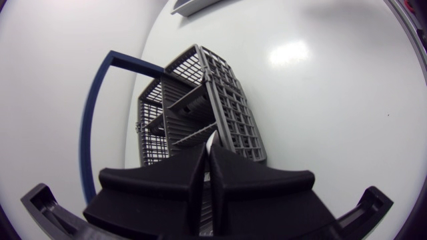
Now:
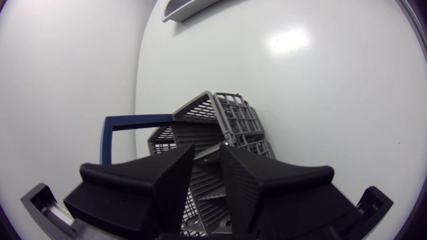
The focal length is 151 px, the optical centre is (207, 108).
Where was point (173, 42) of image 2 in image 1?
[178, 33]
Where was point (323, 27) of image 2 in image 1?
[306, 17]
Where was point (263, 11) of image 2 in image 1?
[257, 7]
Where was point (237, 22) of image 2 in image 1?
[234, 15]
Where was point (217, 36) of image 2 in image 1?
[215, 26]
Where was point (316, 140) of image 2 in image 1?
[297, 109]
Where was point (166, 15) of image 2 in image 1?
[174, 8]
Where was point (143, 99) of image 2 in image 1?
[141, 83]
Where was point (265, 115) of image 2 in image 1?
[249, 87]
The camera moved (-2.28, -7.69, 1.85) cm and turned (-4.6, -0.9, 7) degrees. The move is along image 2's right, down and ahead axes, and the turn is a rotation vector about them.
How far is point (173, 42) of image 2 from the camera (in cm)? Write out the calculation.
Same point in image 1: (178, 33)
Lens distortion: too large to triangulate
Estimated depth ≈ 42.4 cm
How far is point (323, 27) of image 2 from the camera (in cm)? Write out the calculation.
Same point in image 1: (306, 17)
Lens distortion: too large to triangulate
Estimated depth ≈ 16.6 cm
